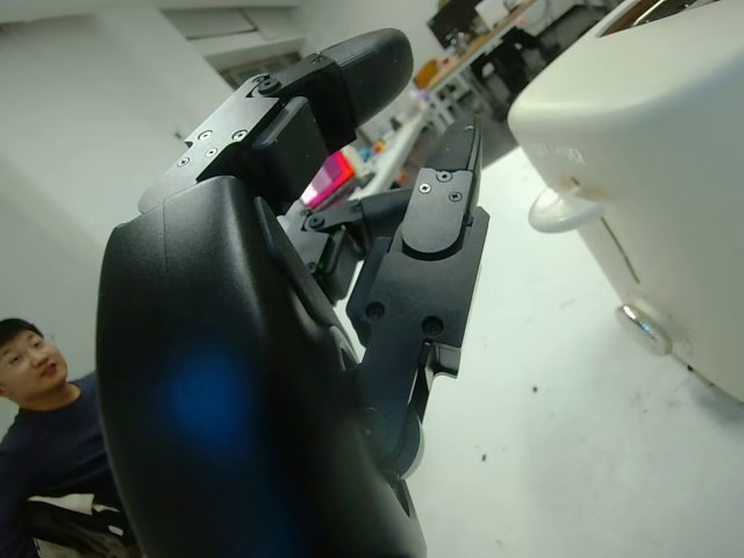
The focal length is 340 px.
Check the length of the lever at x=571, y=212. It's 3.1 centimetres long.
